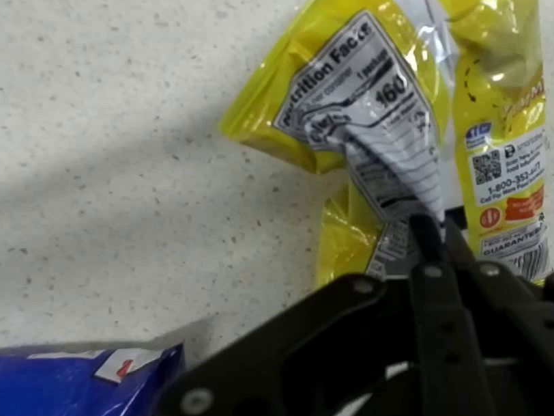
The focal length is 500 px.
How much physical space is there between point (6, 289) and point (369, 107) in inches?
7.25

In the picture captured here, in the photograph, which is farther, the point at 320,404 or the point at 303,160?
the point at 303,160

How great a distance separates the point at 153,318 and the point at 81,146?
83mm

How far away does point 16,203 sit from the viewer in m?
0.221

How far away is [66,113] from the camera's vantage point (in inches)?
8.12

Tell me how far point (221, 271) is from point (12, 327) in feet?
0.318

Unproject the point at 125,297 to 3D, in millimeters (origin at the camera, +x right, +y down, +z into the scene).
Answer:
(-67, 40, 236)

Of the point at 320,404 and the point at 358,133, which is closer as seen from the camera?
the point at 320,404

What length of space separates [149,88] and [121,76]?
0.011m

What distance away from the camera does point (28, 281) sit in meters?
0.234

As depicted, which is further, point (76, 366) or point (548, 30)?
point (76, 366)

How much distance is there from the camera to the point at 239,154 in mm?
210

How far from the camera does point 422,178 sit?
0.141 metres

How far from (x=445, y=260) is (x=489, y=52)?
65mm

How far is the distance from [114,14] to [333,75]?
9.9cm

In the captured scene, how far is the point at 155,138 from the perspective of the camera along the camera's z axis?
0.208 metres

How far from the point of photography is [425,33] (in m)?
0.135

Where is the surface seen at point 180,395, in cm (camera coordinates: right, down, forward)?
(-1.7, 3.3, 9.1)

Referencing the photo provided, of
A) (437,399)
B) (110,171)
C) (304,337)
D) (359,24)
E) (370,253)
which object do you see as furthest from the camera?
(110,171)

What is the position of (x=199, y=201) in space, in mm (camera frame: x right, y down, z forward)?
(-32, -3, 218)

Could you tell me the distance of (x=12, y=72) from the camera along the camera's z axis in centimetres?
20.1

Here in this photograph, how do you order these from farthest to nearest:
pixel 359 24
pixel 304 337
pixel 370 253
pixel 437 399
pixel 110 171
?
pixel 110 171, pixel 370 253, pixel 359 24, pixel 304 337, pixel 437 399

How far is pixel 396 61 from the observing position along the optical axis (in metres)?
0.134
